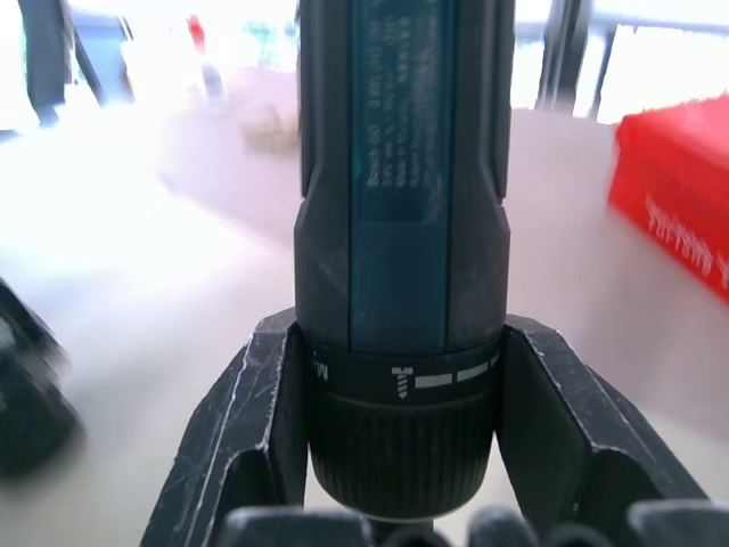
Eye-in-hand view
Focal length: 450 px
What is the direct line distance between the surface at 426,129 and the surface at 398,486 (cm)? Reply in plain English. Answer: Measured in 3D, the distance from the surface at 426,129 to the surface at 398,486 is 5.9 cm.
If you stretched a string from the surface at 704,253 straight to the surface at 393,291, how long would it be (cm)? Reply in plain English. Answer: In the real scene, the surface at 704,253 and the surface at 393,291 are separated by 30.1 cm, point to point.
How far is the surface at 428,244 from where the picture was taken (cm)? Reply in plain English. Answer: The camera's distance to the surface at 428,244 comes out to 6.6 cm.
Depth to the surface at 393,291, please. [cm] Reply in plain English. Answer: The surface at 393,291 is at a depth of 6.7 cm.
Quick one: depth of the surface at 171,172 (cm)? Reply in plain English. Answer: In camera coordinates, the surface at 171,172 has a depth of 50.3 cm.
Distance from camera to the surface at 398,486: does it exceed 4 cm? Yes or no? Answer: Yes
